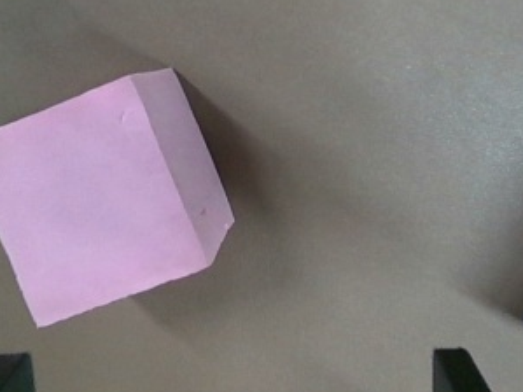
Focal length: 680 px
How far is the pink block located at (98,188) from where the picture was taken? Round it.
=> 8 inches
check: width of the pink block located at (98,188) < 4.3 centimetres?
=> no
